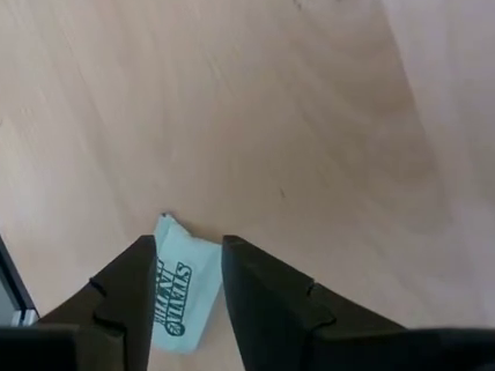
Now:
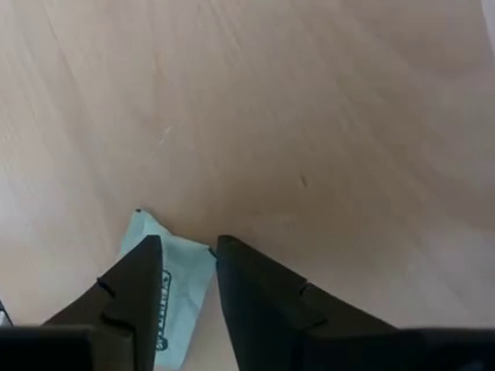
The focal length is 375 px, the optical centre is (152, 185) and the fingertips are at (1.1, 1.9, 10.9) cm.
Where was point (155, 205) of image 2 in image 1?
[174, 210]
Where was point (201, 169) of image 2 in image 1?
[205, 183]
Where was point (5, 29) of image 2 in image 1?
[43, 72]
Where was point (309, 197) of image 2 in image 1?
[289, 208]
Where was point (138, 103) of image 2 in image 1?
[151, 131]
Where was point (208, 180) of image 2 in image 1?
[211, 192]
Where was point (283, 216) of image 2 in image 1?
[271, 223]
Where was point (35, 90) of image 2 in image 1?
[66, 120]
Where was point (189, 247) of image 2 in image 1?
[204, 246]
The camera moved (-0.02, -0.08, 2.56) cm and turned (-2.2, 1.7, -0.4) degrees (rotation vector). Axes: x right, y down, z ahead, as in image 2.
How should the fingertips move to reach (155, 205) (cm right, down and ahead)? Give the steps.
Match in image 1: (174, 210)
Lens distortion: small
With the camera's turn undone = (174, 210) rotated by (2.2, -1.7, 0.4) degrees = (163, 196)
Disparity in y = 196 - 205 = -9 px, too small to triangulate
Estimated depth ≈ 11.2 cm
Right of the camera = (x - centre x) × depth / focal length = (155 - 152) × 11.2 / 375 = 0.1 cm
Down from the camera = (y - centre y) × depth / focal length = (205 - 185) × 11.2 / 375 = 0.6 cm
Offset = (right, down, depth) - fingertips = (0.1, 0.6, 11.2) - (1.1, 1.9, 10.9) = (-1.0, -1.3, 0.3) cm
If I closed now, would that point be between the fingertips? maybe
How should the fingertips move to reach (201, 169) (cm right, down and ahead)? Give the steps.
Match in image 1: (205, 183)
Lens distortion: small
With the camera's turn undone = (205, 183) rotated by (2.2, -1.7, 0.4) degrees = (194, 169)
Disparity in x = 194 - 201 = -7 px, too small to triangulate
Estimated depth ≈ 10.1 cm
Right of the camera = (x - centre x) × depth / focal length = (201 - 152) × 10.1 / 375 = 1.3 cm
Down from the camera = (y - centre y) × depth / focal length = (169 - 185) × 10.1 / 375 = -0.4 cm
Offset = (right, down, depth) - fingertips = (1.3, -0.4, 10.1) - (1.1, 1.9, 10.9) = (0.2, -2.3, -0.8) cm
If I closed now, would that point be between the fingertips? no
